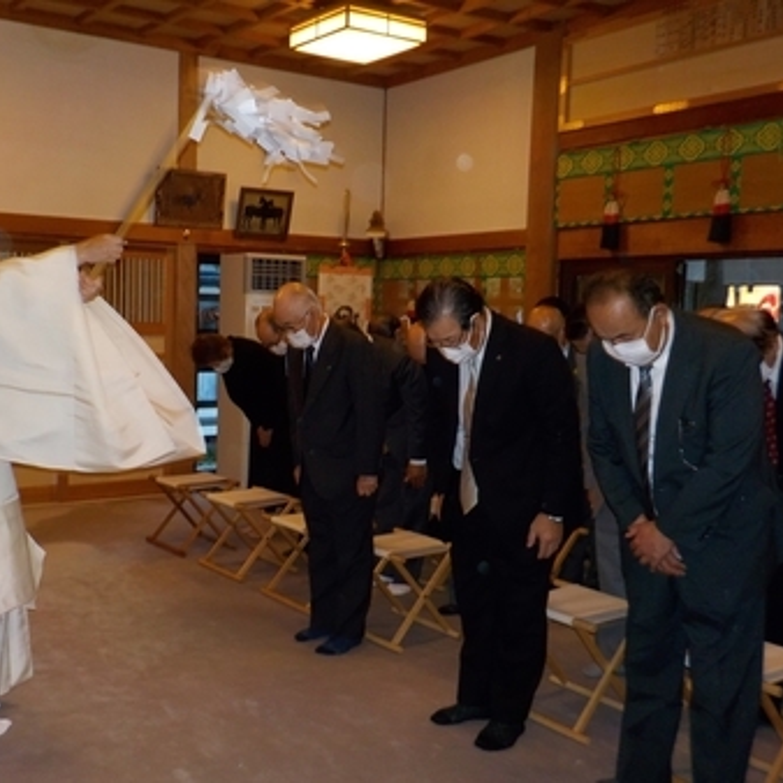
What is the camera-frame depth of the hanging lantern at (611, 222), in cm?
641.8
